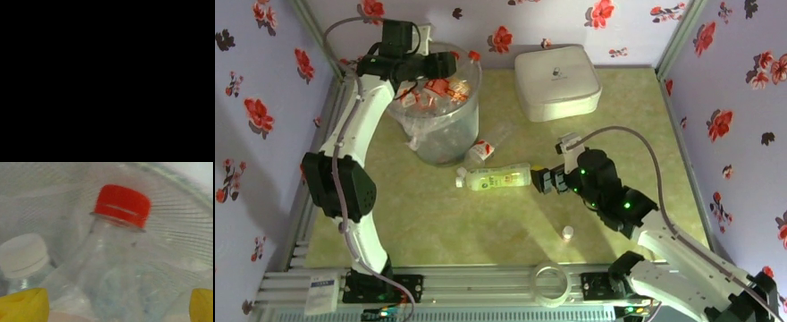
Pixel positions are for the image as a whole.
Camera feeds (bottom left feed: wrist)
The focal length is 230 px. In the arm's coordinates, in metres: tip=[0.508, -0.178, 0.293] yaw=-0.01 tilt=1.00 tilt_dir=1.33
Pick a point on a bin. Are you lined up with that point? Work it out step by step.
Bin: at (202, 221)
Where the gripper would land, going straight down: (63, 308)
Offset right in the image ~ 0.047 m
Offset up in the image ~ 0.035 m
Image right, in the arm's axes = (cos(yaw), sin(yaw)) = (cos(-0.01), sin(-0.01)) = (1.000, -0.010)
Image up, in the arm's axes = (-sin(yaw), cos(yaw)) = (0.010, 1.000)
Move = offset right * image right + offset up * image up = 0.047 * (1.000, -0.010) + 0.035 * (0.010, 1.000) = (0.047, 0.035) m
Goal = tip + move = (0.508, -0.178) + (0.047, 0.035) = (0.555, -0.143) m
Distance to move = sqrt(0.047**2 + 0.035**2) = 0.059 m
Lined up (within 0.02 m)? 0.059 >= 0.02, so no
